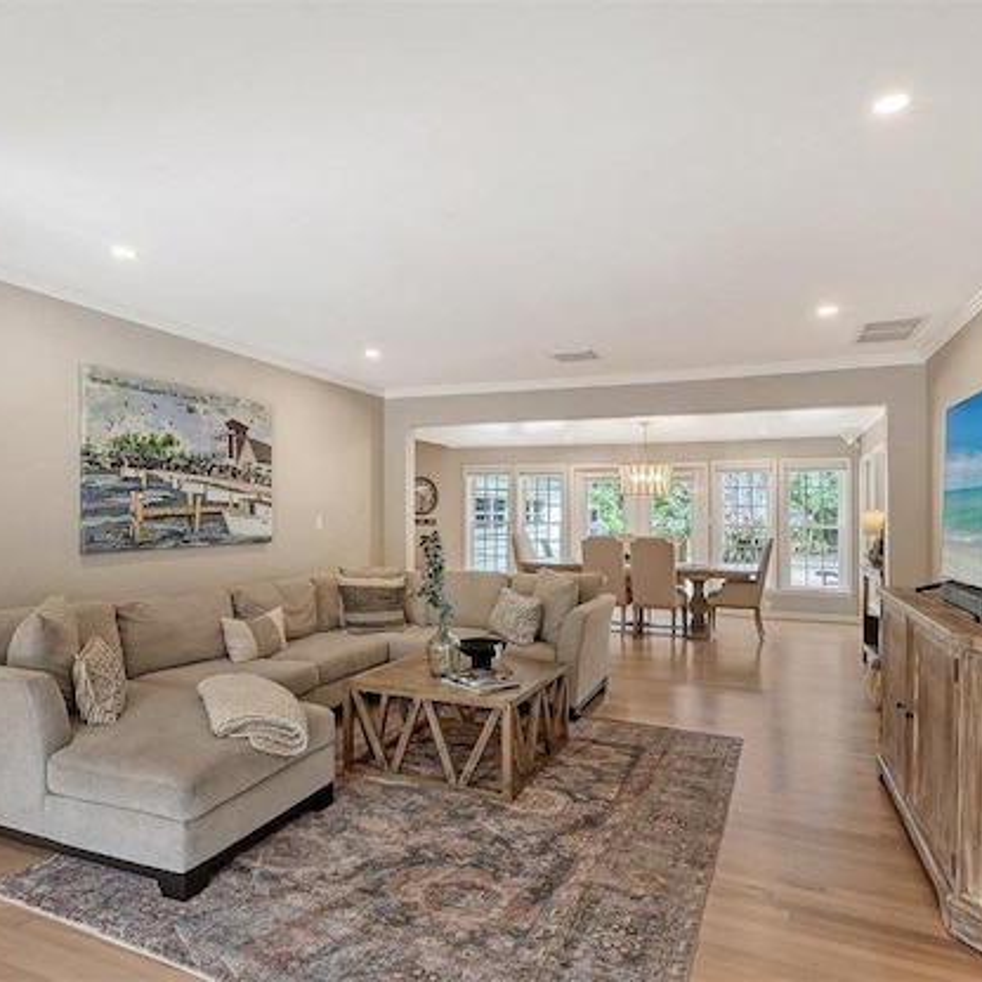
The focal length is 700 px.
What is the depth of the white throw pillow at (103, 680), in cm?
296.3
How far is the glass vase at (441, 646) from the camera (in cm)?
364.5
